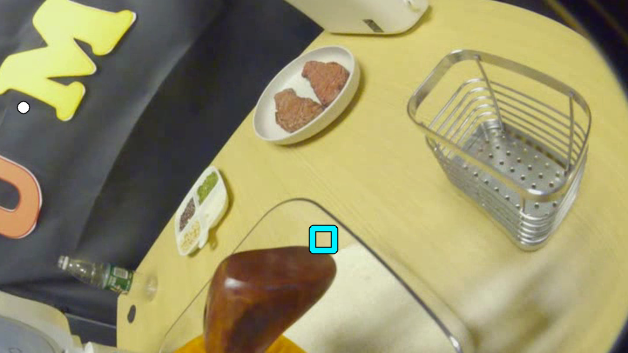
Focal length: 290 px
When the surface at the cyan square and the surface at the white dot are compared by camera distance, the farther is the surface at the white dot.
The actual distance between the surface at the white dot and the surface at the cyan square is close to 767 mm.
